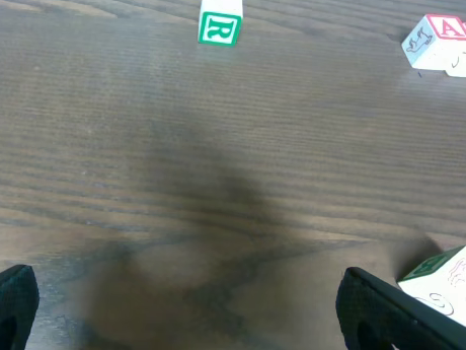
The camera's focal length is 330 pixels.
**Right or left: which way to slide the gripper toward the white block near (458, 283)?**
right

**how far till the fingertips are even with the white block near (458, 283)
Report lengths in millimeters. No need to be exact. Number only.**
47

**Compute the up-down displacement of the white block near (458, 283) from the gripper's pointing axis in the gripper's frame. Report lengths in millimeters. No need to be exact. Number only. Use signs: + is up.**
-48

